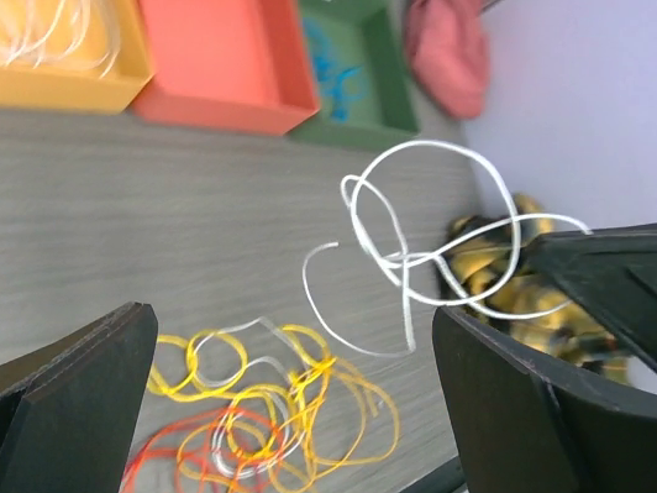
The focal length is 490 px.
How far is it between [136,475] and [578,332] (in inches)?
21.71

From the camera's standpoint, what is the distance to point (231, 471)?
0.401 m

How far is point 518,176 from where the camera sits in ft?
2.743

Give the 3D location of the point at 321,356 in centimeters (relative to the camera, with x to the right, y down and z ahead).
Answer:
(-0.7, 11.4, 50.2)

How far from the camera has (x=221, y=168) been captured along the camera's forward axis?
47.8 centimetres

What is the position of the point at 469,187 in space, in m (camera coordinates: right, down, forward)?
(0.231, -0.097, 0.811)

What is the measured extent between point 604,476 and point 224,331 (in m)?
0.391

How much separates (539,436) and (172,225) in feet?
1.268

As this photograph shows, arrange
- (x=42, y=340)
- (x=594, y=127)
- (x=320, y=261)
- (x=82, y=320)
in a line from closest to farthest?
(x=42, y=340)
(x=82, y=320)
(x=320, y=261)
(x=594, y=127)

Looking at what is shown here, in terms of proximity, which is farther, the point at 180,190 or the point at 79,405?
the point at 180,190

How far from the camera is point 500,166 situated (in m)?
0.856

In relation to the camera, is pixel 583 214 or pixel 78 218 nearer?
pixel 78 218

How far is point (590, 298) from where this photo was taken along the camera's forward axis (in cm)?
20.6

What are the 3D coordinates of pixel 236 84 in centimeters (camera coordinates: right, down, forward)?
(-9.9, -17.3, 51.7)

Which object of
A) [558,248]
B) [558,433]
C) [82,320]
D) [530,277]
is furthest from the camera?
[530,277]

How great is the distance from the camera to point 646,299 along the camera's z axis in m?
0.201

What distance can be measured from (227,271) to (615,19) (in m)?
0.679

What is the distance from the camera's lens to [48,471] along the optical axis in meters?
0.083

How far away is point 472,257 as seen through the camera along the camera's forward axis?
0.673 m

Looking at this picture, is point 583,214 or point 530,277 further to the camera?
point 583,214

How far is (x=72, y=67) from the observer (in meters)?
0.394

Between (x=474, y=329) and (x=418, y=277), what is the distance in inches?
21.20

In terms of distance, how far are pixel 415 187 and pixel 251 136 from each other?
28.0cm
